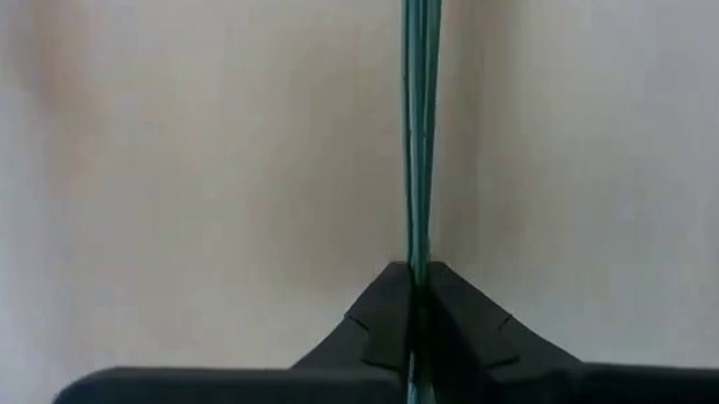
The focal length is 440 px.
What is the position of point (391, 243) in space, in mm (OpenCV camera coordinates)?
(8, 10, 108)

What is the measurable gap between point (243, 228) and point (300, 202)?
0.01m

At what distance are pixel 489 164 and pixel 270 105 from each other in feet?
0.17

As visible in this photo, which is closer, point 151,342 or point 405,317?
point 405,317

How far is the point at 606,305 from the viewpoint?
0.11 m

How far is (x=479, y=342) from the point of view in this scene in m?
0.07

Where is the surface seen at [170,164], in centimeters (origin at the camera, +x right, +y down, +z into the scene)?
(-4.4, -0.9, 10.3)

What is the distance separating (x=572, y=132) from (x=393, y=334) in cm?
6.9

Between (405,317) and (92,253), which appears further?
(92,253)

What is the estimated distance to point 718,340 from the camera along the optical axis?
0.12 metres

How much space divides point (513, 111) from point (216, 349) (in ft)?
0.31

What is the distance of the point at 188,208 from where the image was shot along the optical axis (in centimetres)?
10.5

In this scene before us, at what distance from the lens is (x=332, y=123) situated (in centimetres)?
10.1

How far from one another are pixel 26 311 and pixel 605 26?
0.15 m

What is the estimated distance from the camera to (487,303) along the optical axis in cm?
7.9

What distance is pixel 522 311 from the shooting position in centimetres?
11.3

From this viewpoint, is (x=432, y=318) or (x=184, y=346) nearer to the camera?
(x=432, y=318)

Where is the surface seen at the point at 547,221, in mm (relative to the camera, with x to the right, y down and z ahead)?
(47, 5, 107)

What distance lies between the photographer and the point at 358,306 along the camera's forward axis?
7.8 centimetres

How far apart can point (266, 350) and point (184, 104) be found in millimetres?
64

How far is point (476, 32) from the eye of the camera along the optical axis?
0.319 feet
